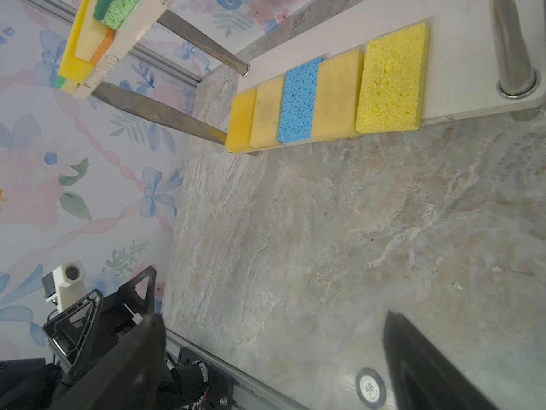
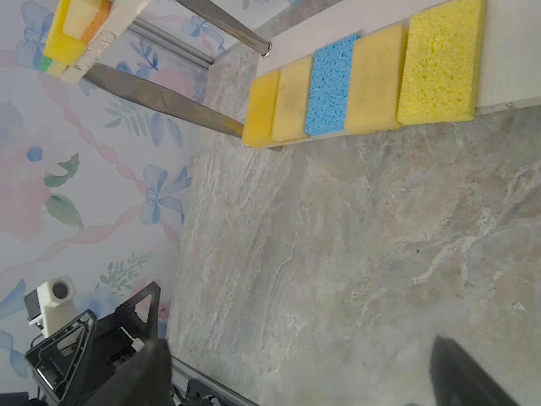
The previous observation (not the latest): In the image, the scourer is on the right.
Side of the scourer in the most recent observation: right.
